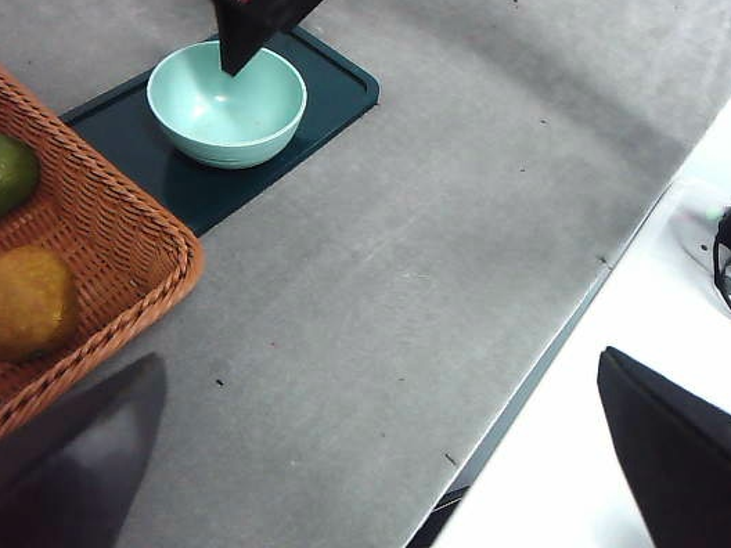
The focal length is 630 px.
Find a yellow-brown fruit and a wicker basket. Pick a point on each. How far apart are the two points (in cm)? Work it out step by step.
Yellow-brown fruit: pixel (22, 300), depth ≈ 36.9 cm
Wicker basket: pixel (112, 244), depth ≈ 43.6 cm
Offset in the image plane ≈ 3.8 cm
Depth offset = 43.6 − 36.9 = 6.7 cm
Distance = √(offset in the image plane² + depth offset²) = √(3.8² + 6.7²) = 7.7 cm
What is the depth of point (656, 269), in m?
0.53
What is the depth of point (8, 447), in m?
0.09
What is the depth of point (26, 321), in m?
0.37
